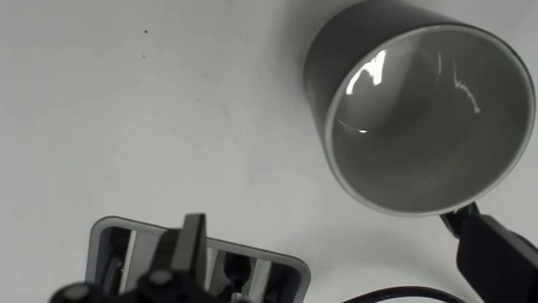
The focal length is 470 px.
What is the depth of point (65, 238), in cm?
33.2
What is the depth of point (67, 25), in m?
0.270
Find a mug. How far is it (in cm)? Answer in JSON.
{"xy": [423, 117], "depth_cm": 25.6}
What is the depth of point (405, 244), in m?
0.320
